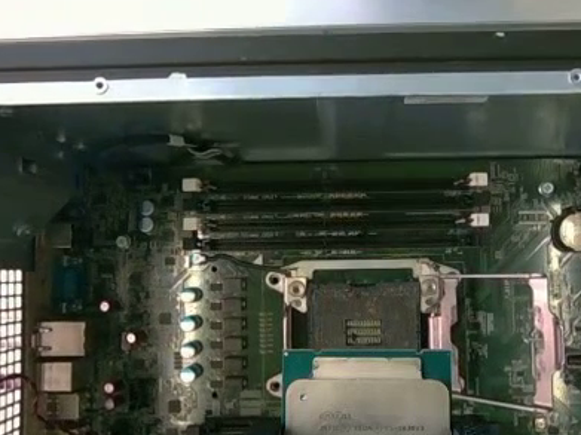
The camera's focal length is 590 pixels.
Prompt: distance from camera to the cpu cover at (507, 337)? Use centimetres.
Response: 30.2 centimetres or so.

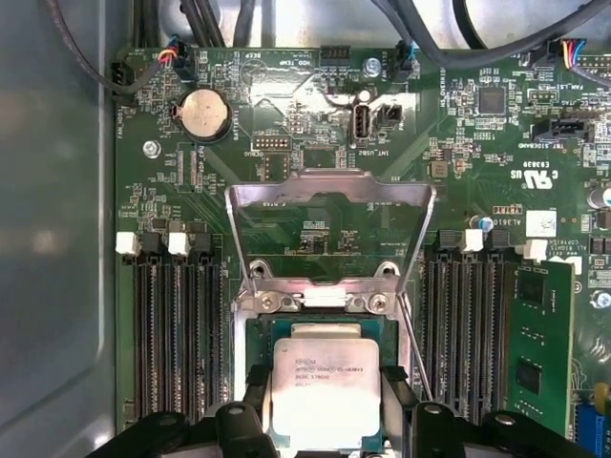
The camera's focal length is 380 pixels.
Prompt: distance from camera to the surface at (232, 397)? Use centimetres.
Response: 16.4 centimetres or so.

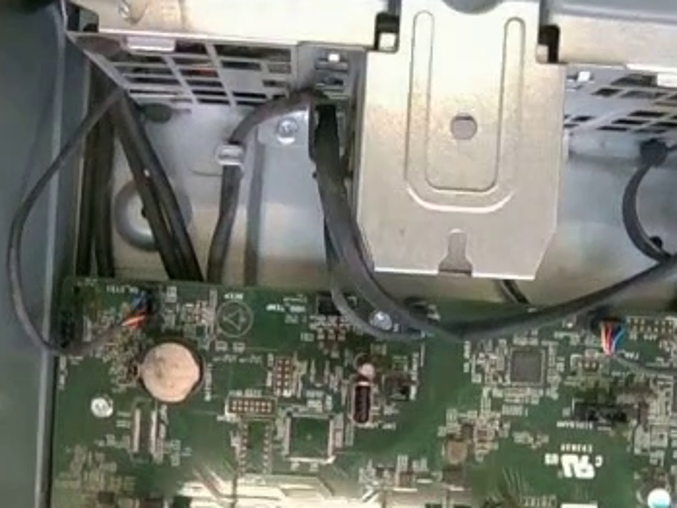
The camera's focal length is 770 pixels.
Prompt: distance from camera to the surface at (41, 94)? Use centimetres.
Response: 23.9 centimetres or so.

